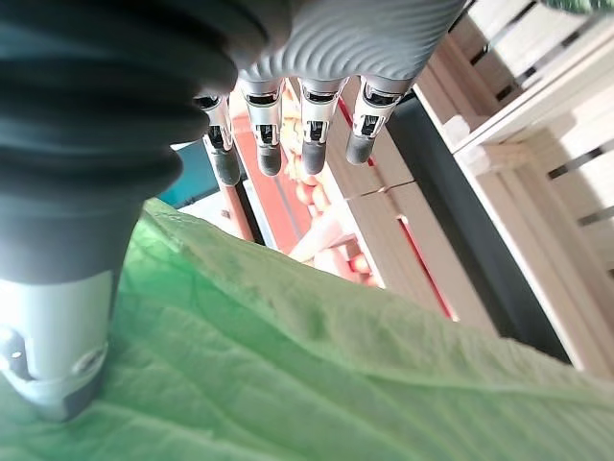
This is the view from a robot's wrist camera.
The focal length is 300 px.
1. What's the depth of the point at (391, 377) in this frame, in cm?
12.1 cm
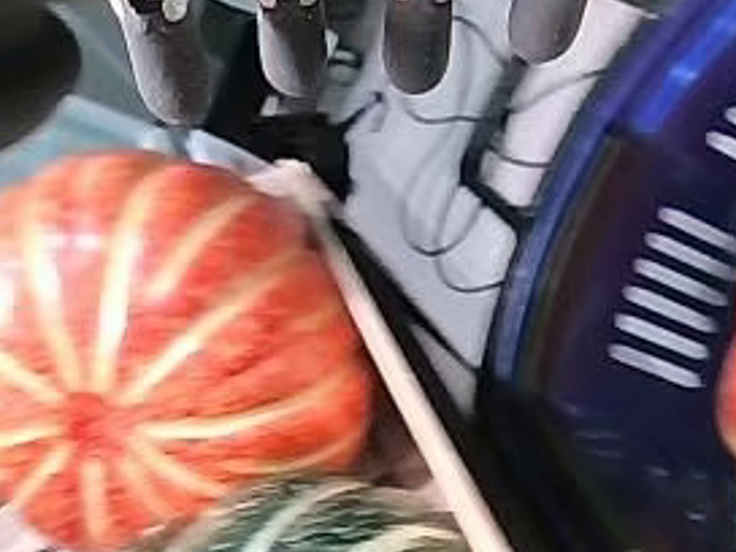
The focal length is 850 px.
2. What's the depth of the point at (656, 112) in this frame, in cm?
40.7 cm
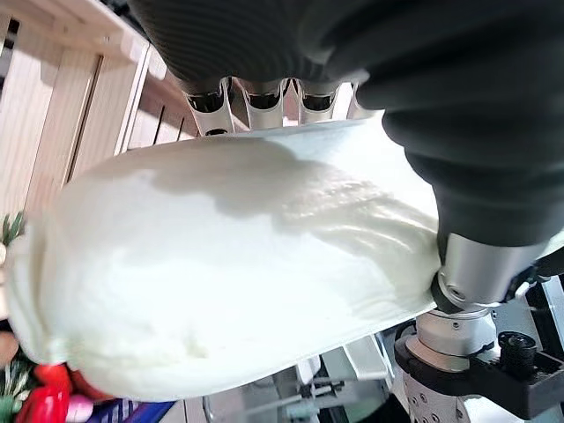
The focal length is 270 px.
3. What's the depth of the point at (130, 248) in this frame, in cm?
8.0 cm
